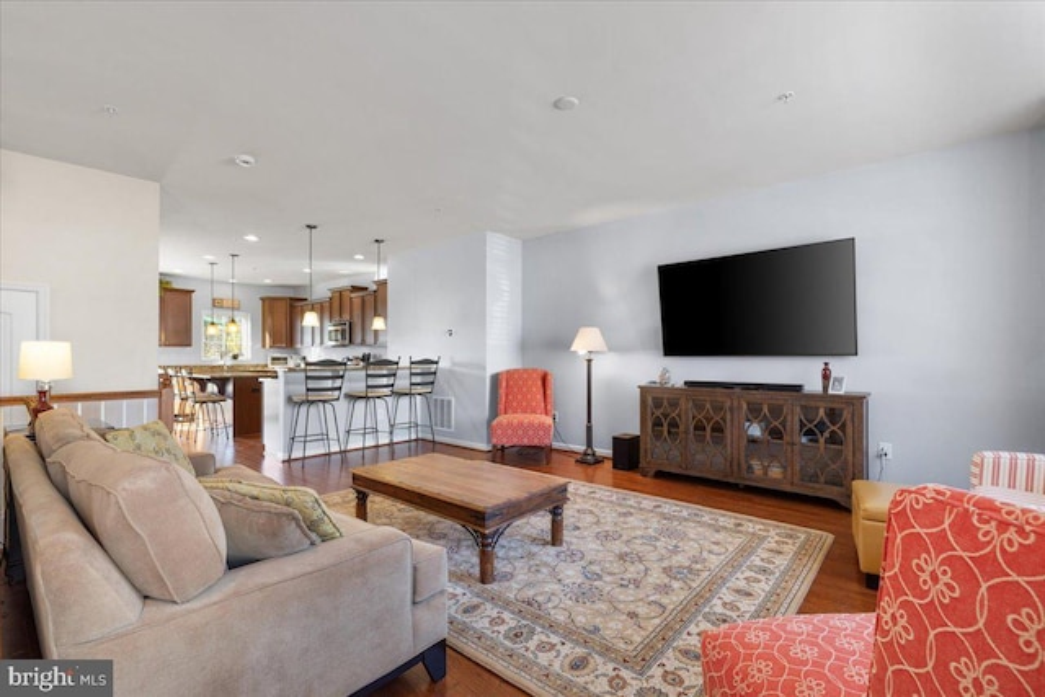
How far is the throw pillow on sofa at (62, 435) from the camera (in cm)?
190.4
